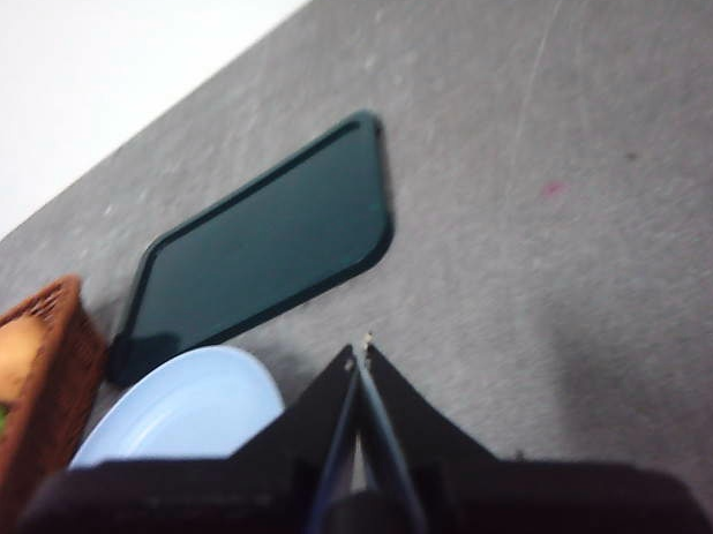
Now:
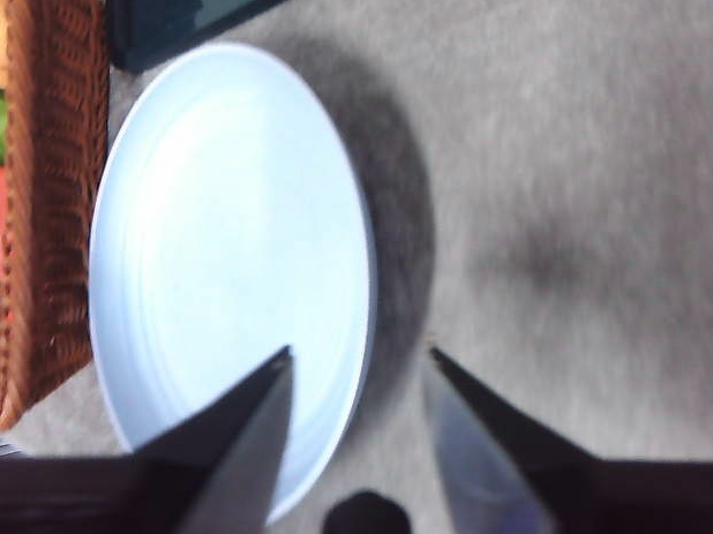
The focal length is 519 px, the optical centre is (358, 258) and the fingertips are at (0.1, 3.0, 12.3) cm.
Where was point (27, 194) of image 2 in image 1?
[5, 470]
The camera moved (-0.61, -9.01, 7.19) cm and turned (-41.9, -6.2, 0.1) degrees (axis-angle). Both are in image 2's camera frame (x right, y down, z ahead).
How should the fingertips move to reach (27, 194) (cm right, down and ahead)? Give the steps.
Match in image 1: (5, 470)
Lens distortion: small
Without the rotation = (5, 470) rotated by (41.9, 6.2, -0.1) degrees = (87, 72)
Parallax in y = 72 - 194 = -122 px
Pixels from centre = 72 - 258 = -186 px
Depth = (focal length · move down - pixels from centre · move ahead) / parallax = (519 · (-9.01) - (-186) · 7.19) / (-122) = (-4676.19 - (-1337.34)) / (-122) = -3338.85 / (-122) = 27.4 cm
Right of the camera = (x - centre x) · depth / focal length = (27 - 358) · 27.4 / 519 = -17.5 cm
Down from the camera = (y - centre y) · depth / focal length = (194 - 258) · 27.4 / 519 = -3.4 cm
Offset = (right, down, depth) - fingertips = (-17.5, -3.4, 27.4) - (0.1, 3.0, 12.3) = (-17.6, -6.4, 15.1) cm
Is that point where the fingertips would close? no
